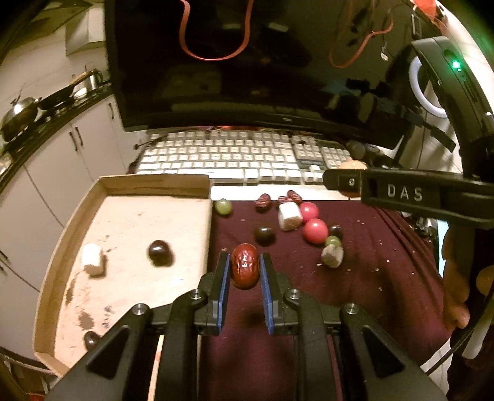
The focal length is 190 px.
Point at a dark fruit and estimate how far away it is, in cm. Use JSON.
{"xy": [265, 236], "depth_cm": 23.8}
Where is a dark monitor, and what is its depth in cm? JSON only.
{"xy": [285, 81], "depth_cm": 29.8}
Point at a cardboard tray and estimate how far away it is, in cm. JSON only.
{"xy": [126, 212], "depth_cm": 24.9}
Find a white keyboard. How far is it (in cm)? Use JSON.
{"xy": [251, 158], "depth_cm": 32.2}
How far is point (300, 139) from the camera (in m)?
0.370
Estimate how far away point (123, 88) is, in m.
0.263
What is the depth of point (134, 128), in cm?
34.2
